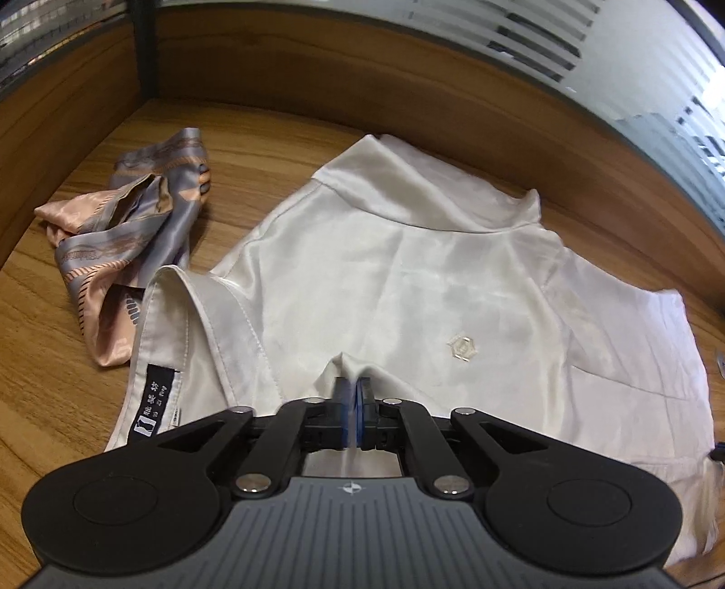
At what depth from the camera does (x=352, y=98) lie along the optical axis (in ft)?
1.05

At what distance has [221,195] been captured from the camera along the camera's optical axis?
263 millimetres

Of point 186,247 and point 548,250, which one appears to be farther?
point 548,250

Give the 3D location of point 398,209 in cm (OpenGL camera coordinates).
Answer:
(3.7, 7.7, -28.1)

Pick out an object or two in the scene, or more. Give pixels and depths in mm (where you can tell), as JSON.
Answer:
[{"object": "cream satin short-sleeved shirt", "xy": [408, 253], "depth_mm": 256}, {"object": "wooden table", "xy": [54, 362]}]

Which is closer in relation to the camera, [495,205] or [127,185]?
[127,185]

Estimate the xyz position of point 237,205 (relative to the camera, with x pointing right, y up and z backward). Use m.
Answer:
(-0.098, 0.078, -0.261)

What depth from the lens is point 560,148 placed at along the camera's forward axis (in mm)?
317

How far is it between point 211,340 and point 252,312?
0.122ft

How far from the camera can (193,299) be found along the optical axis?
0.560 feet

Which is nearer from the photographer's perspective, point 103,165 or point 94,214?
point 94,214

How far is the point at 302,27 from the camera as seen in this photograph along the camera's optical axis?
0.829 feet

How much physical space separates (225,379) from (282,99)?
0.31 meters

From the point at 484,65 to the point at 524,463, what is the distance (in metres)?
0.35

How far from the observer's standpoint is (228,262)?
0.23 m

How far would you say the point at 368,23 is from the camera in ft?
0.81

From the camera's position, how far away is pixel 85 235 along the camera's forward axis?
0.17 meters

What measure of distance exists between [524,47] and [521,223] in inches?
7.48
